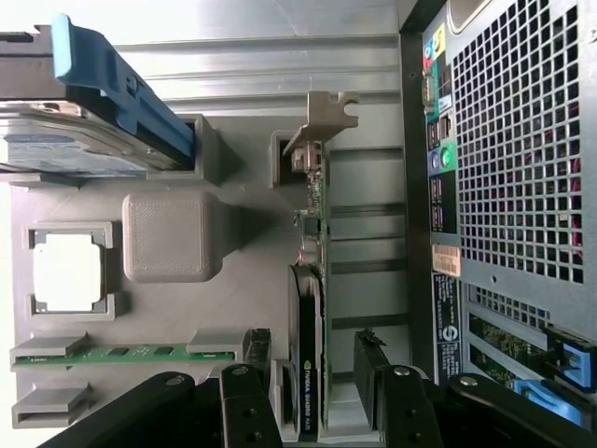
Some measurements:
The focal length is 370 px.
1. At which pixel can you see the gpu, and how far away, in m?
<310, 281>, 0.182 meters
